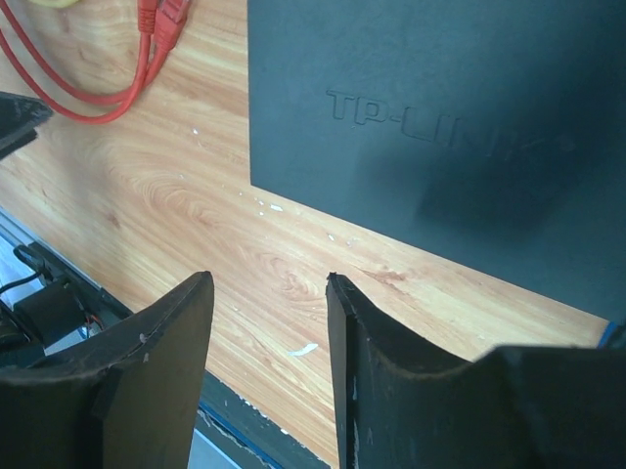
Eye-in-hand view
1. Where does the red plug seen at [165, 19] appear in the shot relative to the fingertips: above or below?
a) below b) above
b
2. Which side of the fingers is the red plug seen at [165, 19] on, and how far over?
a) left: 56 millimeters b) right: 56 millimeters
a
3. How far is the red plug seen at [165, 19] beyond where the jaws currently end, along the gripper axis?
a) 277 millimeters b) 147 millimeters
b
